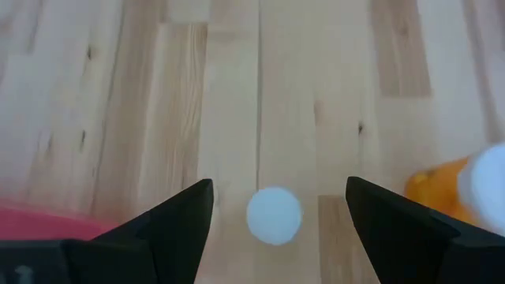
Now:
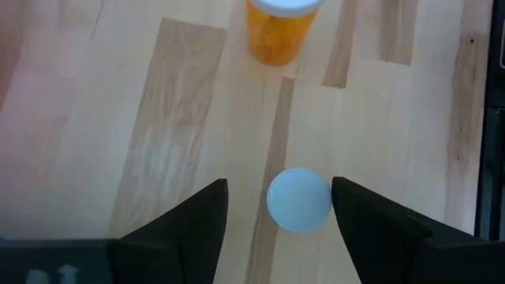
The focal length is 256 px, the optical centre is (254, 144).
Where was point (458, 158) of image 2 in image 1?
out of view
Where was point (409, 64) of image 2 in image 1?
out of view
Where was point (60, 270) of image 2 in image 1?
on the gripper
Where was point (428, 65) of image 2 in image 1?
out of view
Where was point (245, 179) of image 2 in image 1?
out of view
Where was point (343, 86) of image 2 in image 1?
out of view
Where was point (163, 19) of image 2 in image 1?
[323, 202]
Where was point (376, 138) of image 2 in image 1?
out of view
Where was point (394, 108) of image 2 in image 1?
out of view
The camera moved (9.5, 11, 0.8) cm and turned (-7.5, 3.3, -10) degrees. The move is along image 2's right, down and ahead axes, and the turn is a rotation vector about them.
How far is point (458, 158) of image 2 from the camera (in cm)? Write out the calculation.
In image 1: out of view, so can't triangulate
Depth by eye ≈ 17.3 cm
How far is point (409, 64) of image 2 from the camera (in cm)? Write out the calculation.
In image 1: out of view, so can't triangulate
Depth by eye ≈ 18.0 cm
